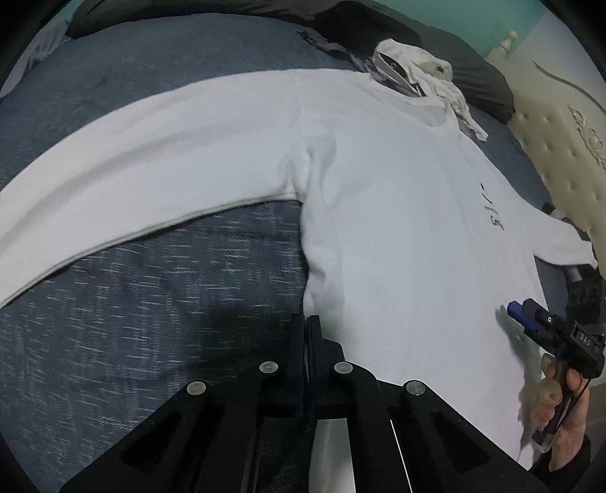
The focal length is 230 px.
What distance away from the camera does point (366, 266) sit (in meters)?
0.157

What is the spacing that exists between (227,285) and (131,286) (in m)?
0.061

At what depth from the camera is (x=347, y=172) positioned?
185 millimetres

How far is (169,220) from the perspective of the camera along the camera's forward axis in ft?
0.415

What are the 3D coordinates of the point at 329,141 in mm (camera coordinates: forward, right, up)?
(192, 24, 105)

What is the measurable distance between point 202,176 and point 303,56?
340 mm

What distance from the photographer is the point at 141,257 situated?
119 millimetres

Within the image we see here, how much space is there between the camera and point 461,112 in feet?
1.247

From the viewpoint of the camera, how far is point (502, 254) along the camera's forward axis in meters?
0.241

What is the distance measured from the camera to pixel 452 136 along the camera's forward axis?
31.6 cm

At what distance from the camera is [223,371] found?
0.371 feet

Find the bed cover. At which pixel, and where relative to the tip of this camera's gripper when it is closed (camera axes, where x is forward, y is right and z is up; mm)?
[151, 303], offset (-18, -87, 9)

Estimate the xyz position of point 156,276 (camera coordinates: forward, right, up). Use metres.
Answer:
(0.119, -0.087, -0.011)

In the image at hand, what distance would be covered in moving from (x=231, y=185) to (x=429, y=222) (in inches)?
7.01

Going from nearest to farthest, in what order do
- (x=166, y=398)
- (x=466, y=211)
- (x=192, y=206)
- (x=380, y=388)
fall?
(x=380, y=388)
(x=166, y=398)
(x=192, y=206)
(x=466, y=211)

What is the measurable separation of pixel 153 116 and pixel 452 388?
33.9 cm

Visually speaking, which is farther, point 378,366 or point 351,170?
point 351,170

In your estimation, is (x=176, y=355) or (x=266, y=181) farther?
(x=266, y=181)
